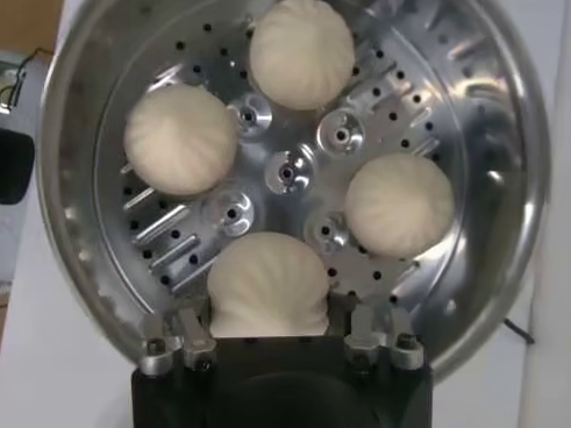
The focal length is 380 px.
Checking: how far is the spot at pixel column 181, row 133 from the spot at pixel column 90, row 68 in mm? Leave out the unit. 68
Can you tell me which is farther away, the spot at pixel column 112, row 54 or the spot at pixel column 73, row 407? spot at pixel column 73, row 407
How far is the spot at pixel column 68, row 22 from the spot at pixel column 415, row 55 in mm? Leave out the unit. 377
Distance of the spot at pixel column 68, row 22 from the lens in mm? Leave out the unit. 419
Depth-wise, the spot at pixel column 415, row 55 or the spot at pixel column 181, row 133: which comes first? spot at pixel column 181, row 133
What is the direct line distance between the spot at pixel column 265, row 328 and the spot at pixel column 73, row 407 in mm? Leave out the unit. 319
